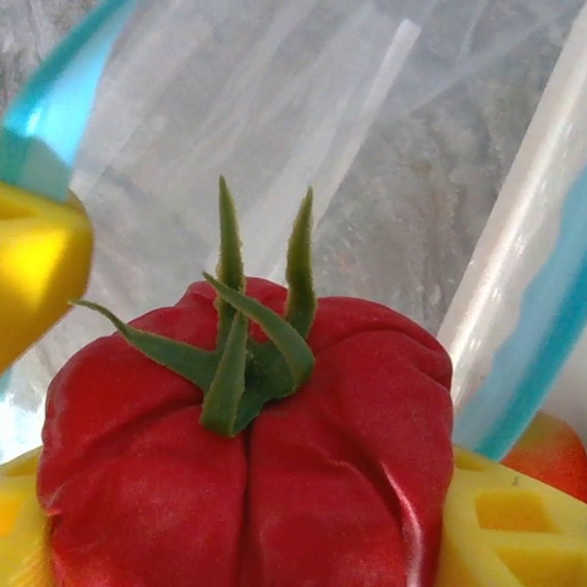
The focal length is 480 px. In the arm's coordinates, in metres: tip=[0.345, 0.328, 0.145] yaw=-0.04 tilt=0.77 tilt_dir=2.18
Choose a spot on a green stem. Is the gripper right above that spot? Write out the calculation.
Green stem: at (226, 398)
Going straight down, the gripper lands at: (390, 415)
Error right in the image ≈ 0.014 m (measured in the arm's xy plane; from this camera angle, the point appears left of the landing spot)
Error up in the image ≈ 0.017 m
Image right, in the arm's axes = (cos(yaw), sin(yaw)) = (cos(-0.04), sin(-0.04)) = (0.999, -0.040)
Image up, in the arm's axes = (-sin(yaw), cos(yaw)) = (0.040, 0.999)
Move = error right × image right + error up × image up = 0.014 × (0.999, -0.040) + 0.017 × (0.040, 0.999) = (0.015, 0.016) m
New position = tip + move = (0.345, 0.328) + (0.015, 0.016) = (0.360, 0.344) m
Distance to move = √(0.015² + 0.016²) = 0.022 m
Lined up (within 0.02 m)? 0.022 ≥ 0.02, so no
